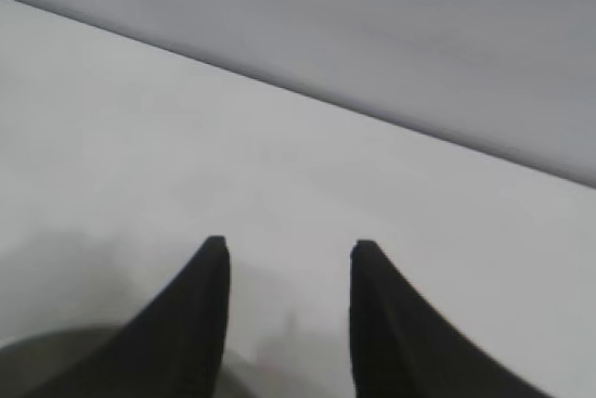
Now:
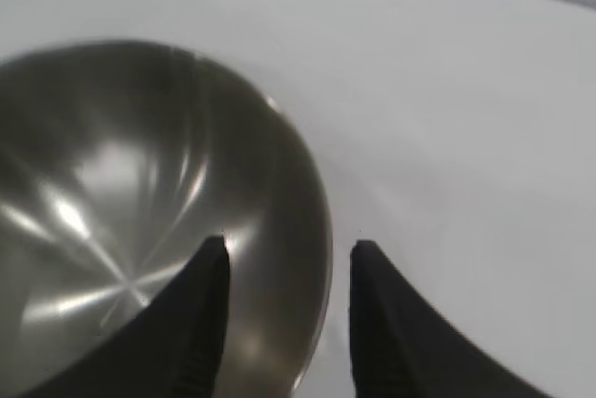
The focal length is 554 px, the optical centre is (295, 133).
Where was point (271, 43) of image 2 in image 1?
[288, 240]
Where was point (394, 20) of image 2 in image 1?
[423, 213]
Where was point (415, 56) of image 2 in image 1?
[445, 266]
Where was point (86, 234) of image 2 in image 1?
out of view
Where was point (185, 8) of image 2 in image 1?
[200, 190]
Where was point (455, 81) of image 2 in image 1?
[489, 303]
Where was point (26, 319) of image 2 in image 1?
out of view
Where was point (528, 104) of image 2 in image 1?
[571, 340]
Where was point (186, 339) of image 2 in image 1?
on the gripper
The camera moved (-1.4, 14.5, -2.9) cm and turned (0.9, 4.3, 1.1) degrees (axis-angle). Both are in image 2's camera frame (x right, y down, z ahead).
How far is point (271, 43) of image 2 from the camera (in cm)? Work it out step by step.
Same point in image 1: (288, 240)
Lens distortion: small
Corrected for the turn = (288, 240) rotated by (-0.9, -4.3, -1.1) degrees = (248, 250)
Shift in y = 250 - 43 = 207 px
Pixels from centre = 250 - 133 = 117 px
Depth = (focal length · move down - pixels from centre · move ahead) / shift = (554 · 14.5 - 117 · (-2.9)) / 207 = (8033 - (-339.3)) / 207 = 8372.3 / 207 = 40.4 cm
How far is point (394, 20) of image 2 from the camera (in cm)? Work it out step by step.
Same point in image 1: (423, 213)
Lens distortion: small
Corrected for the turn = (423, 213) rotated by (-0.9, -4.3, -1.1) degrees = (382, 219)
Shift in y = 219 - 20 = 199 px
Pixels from centre = 219 - 133 = 86 px
Depth = (focal length · move down - pixels from centre · move ahead) / shift = (554 · 14.5 - 86 · (-2.9)) / 199 = (8033 - (-249.4)) / 199 = 8282.4 / 199 = 41.6 cm
